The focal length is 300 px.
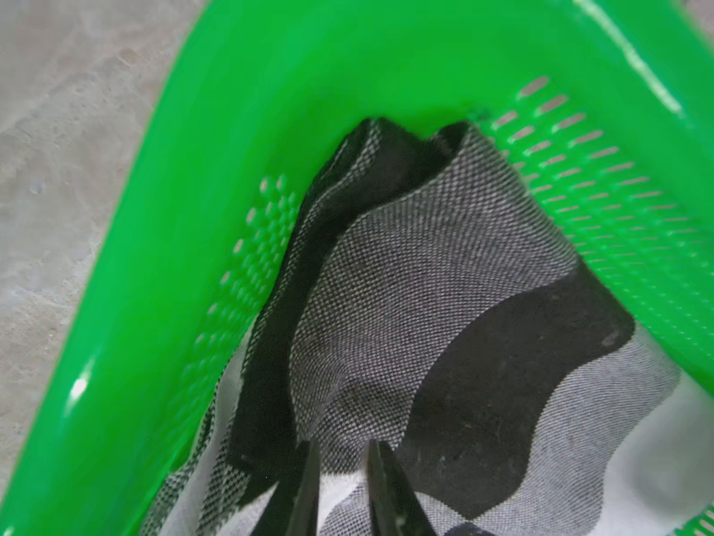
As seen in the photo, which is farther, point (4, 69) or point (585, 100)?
point (4, 69)

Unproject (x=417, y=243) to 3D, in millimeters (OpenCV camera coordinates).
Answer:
(23, -9, 117)

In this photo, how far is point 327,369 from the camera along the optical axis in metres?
0.112

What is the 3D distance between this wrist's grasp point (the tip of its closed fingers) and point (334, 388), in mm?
24

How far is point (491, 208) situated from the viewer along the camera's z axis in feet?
0.369

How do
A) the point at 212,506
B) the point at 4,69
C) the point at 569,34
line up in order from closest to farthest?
the point at 569,34
the point at 212,506
the point at 4,69

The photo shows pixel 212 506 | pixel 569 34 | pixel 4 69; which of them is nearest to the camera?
pixel 569 34

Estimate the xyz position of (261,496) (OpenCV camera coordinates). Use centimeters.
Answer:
(-3.0, 6.7, 9.1)

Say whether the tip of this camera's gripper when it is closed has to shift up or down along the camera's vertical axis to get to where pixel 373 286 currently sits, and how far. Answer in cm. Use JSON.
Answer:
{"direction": "up", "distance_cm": 4.6}

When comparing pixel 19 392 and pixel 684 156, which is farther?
pixel 19 392

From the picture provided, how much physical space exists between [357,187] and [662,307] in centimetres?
13.8

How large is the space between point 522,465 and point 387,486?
0.379 feet

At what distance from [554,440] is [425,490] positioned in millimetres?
73

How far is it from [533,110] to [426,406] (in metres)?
0.112

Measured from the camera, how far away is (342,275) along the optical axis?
0.111m

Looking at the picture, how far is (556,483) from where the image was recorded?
0.510ft

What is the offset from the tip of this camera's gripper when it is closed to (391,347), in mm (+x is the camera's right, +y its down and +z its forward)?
(16, -21, 31)

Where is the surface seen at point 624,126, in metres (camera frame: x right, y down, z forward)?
(0.066, -0.033, 0.077)

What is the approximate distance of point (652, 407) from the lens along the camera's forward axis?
0.542 feet

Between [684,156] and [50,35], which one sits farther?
[50,35]

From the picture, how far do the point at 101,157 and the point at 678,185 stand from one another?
196 mm

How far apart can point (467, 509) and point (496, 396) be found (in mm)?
53

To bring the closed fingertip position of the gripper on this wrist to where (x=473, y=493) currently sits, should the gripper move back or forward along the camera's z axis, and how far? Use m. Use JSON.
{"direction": "forward", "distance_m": 0.047}

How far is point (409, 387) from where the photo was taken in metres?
0.131

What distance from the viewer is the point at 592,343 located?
0.481ft

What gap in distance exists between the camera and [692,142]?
0.071m

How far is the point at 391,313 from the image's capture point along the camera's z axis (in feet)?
0.399
